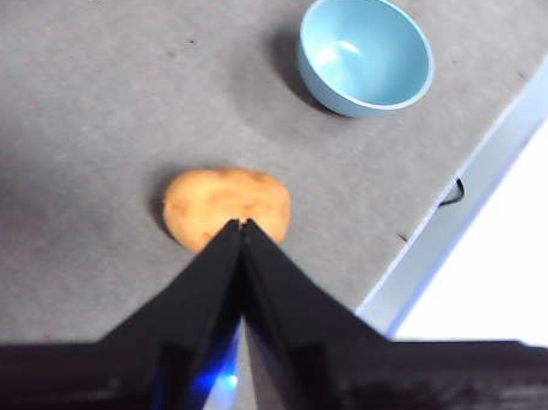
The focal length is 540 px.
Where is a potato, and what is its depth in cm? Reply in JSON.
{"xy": [226, 205], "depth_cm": 37.4}
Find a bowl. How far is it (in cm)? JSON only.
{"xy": [364, 54], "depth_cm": 52.0}
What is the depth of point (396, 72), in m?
0.50
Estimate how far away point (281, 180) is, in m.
0.45
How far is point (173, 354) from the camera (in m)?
0.06
